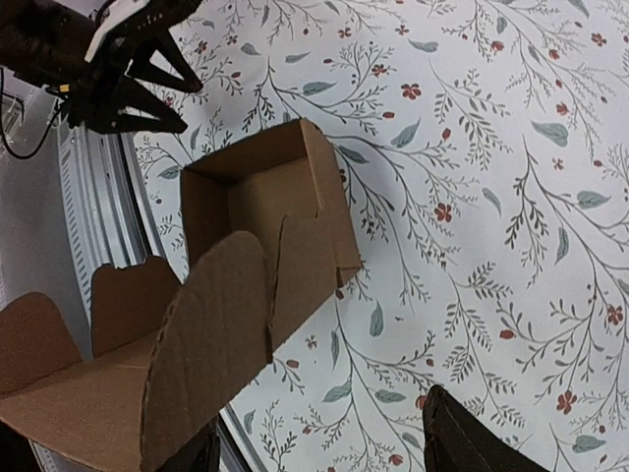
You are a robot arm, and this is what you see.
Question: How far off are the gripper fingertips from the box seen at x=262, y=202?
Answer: ~21.1 cm

